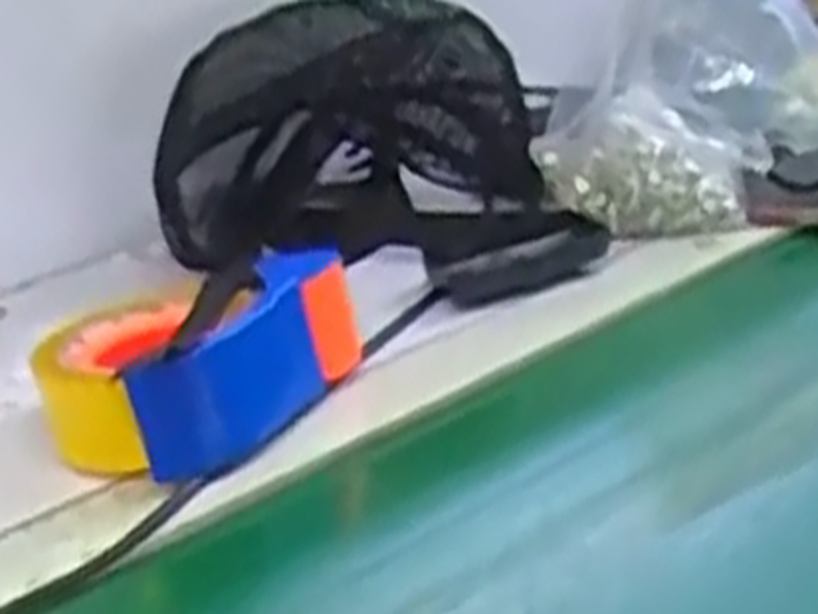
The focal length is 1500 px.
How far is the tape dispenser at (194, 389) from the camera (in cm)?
75.0
